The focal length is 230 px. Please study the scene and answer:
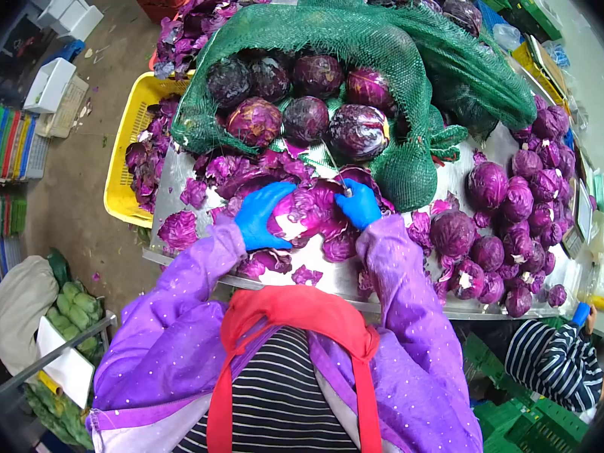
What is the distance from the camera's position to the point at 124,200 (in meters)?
0.782

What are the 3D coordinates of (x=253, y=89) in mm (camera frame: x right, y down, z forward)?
(-105, -295, 429)

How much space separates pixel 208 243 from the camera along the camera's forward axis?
0.354 m

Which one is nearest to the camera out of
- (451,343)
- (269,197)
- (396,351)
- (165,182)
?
(396,351)

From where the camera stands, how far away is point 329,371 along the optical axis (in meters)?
0.193

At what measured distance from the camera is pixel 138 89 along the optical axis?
62.7cm

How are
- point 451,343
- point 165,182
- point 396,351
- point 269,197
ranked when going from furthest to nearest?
point 165,182 > point 269,197 > point 451,343 > point 396,351

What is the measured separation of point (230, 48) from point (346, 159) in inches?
13.11

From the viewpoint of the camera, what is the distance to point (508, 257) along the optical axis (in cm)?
43.1

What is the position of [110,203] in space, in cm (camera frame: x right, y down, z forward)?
(-74.0, -9.1, 67.2)

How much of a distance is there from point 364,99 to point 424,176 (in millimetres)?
201

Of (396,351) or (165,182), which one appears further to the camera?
(165,182)

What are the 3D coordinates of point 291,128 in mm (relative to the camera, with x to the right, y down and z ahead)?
(-22, -200, 447)

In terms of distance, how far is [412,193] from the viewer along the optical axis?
0.414 m

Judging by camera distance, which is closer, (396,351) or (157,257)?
(396,351)

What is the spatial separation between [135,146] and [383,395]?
1100 millimetres

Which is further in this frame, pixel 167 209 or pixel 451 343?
pixel 167 209

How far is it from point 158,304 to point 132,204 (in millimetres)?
768

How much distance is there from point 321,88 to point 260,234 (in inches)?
12.93

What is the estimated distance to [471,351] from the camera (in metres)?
1.275

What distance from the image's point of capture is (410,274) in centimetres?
33.8

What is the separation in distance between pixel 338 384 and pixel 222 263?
259 mm

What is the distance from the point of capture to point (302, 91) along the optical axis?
0.451m
